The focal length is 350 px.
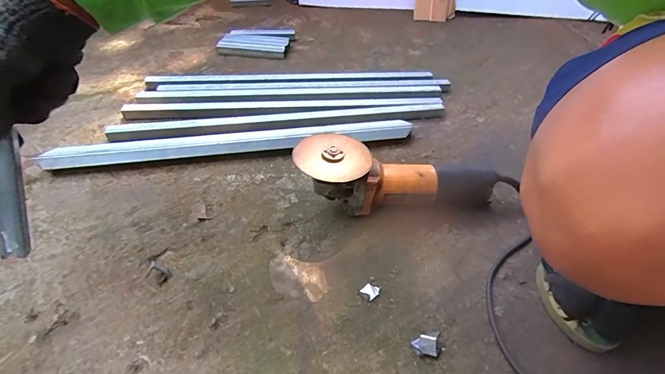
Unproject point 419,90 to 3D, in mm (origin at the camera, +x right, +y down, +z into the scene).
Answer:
(183, -203, 735)

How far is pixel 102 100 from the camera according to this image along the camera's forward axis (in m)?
0.676

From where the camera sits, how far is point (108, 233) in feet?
1.500

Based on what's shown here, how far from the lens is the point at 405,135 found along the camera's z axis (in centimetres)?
62.3

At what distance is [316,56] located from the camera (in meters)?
0.865

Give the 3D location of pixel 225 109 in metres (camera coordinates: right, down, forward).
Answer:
(-0.198, -0.143, 0.646)

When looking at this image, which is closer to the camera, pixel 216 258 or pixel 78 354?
pixel 78 354

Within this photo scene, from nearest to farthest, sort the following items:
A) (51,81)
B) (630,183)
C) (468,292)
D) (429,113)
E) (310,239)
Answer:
(630,183)
(51,81)
(468,292)
(310,239)
(429,113)

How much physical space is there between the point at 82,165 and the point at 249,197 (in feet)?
0.838

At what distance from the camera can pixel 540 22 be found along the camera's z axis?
1154mm

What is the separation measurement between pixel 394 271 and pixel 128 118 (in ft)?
1.756

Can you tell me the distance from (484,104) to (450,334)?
0.530 m

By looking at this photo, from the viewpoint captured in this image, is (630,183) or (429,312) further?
(429,312)

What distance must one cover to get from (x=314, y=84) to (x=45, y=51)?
487 millimetres

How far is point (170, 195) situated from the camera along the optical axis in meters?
0.511

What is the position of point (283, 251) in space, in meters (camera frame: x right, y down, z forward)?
(-0.064, 0.084, 0.457)

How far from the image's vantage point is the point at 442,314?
1.326 feet

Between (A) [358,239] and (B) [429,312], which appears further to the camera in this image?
(A) [358,239]

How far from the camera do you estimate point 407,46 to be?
945 mm

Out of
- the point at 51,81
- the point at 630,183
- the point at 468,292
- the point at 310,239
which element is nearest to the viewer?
the point at 630,183

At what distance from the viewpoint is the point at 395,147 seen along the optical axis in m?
0.622

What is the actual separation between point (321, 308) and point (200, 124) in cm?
39.0

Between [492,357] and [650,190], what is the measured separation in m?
0.310
